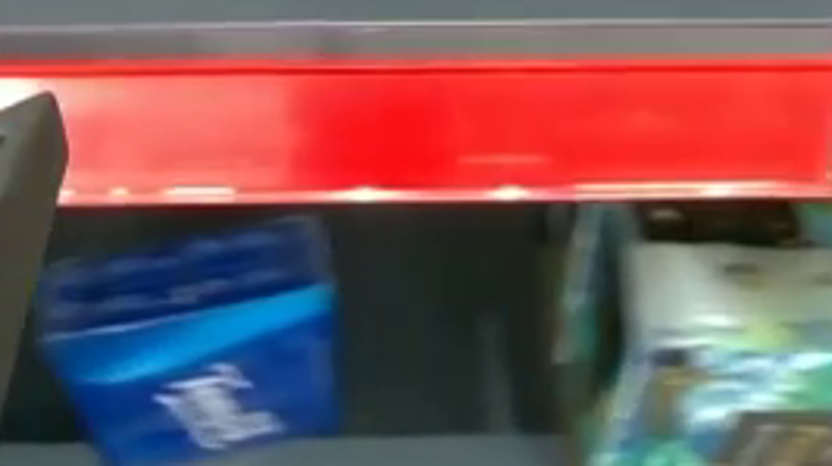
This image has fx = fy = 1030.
Grasp planning: width of the blue tissue pack located at (x=182, y=333)? [cm] Digits only.
=> 13.4
The blue tissue pack located at (x=182, y=333) — depth? [cm] Digits only.
=> 49.3
